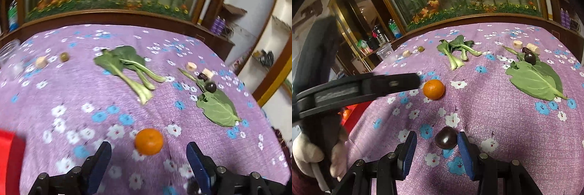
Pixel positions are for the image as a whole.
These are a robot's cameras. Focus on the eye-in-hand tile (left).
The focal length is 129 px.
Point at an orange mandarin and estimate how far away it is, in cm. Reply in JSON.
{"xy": [149, 141], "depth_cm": 15.2}
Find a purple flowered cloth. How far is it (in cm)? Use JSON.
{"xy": [86, 93], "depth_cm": 21.0}
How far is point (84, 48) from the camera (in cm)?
31.0
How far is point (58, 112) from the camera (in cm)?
17.2
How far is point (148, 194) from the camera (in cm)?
13.4
